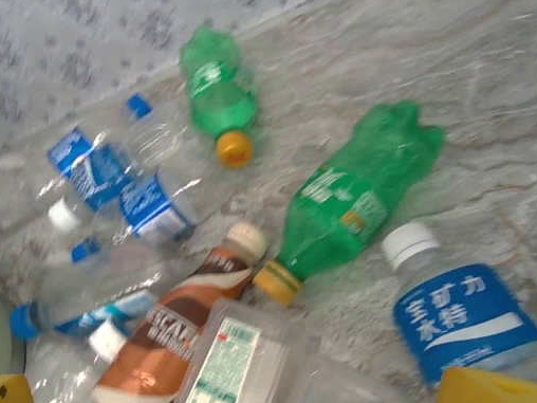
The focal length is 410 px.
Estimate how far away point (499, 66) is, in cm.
32.8
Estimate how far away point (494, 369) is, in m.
0.19
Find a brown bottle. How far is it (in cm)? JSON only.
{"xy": [139, 387], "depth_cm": 26.1}
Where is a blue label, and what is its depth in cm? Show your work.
Position in the image: (460, 318)
Opposite edges: (407, 342), (515, 296)
Apparent span = sqrt((515 - 407)^2 + (342 - 296)^2) = 117 px
True span ≈ 5.8 cm
Distance = focal length * true span / apparent span = 410 * 5.8 / 117 = 20.3 cm
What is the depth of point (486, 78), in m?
0.33
